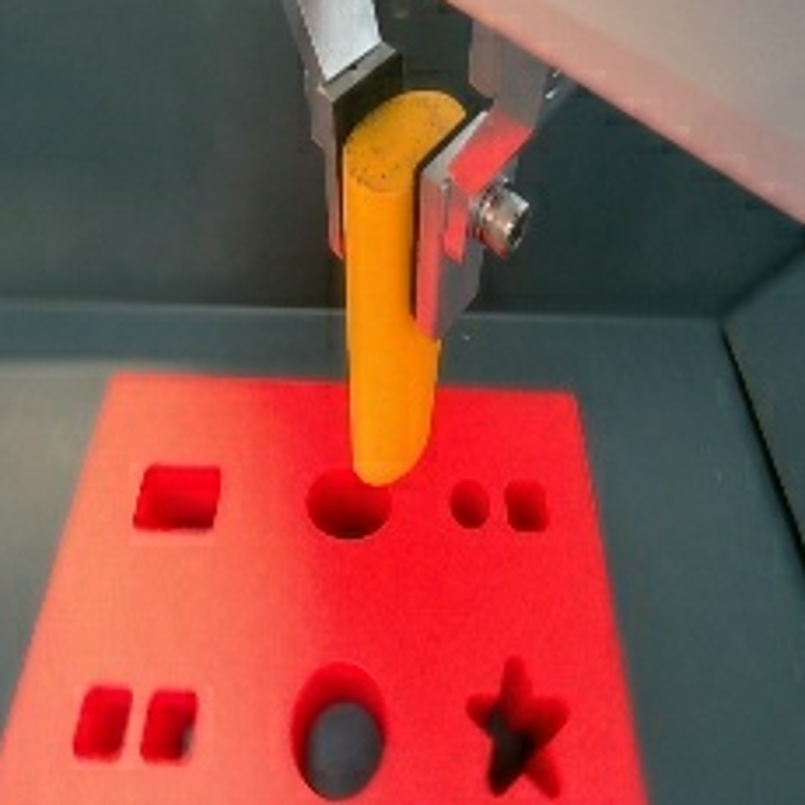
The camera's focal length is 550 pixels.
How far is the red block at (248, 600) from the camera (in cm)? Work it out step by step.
Real size ≈ 22.5 cm
Endpoints: (47, 600), (607, 600)
Apparent size = 607 - 47 = 560 px
Depth = focal length · real size / apparent size = 550 · 22.5 / 560 = 22.1 cm
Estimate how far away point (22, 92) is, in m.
0.288
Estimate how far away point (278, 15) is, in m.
0.271
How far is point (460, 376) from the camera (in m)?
0.330
